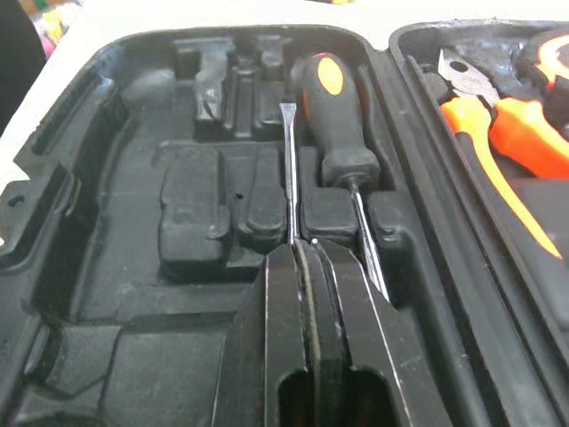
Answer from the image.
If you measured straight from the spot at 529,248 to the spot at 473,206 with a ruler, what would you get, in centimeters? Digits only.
2.1
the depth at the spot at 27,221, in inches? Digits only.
4.4
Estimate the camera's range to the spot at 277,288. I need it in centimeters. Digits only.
7.0
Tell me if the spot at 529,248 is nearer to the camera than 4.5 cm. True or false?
False
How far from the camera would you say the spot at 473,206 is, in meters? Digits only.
0.118
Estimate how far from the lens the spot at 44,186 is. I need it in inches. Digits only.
4.8
